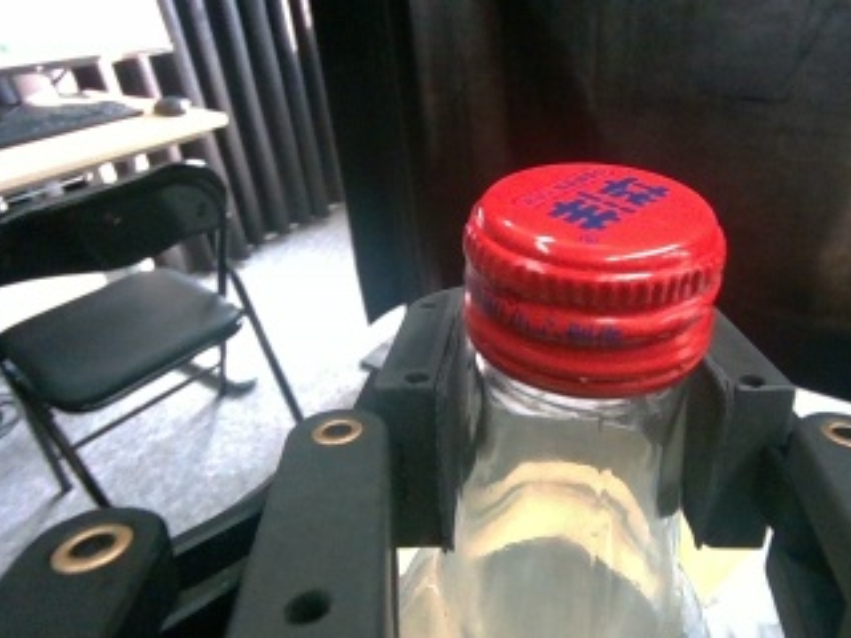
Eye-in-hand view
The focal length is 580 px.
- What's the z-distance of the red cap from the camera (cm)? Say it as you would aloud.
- Seven centimetres.
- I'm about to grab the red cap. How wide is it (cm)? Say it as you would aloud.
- Three centimetres.
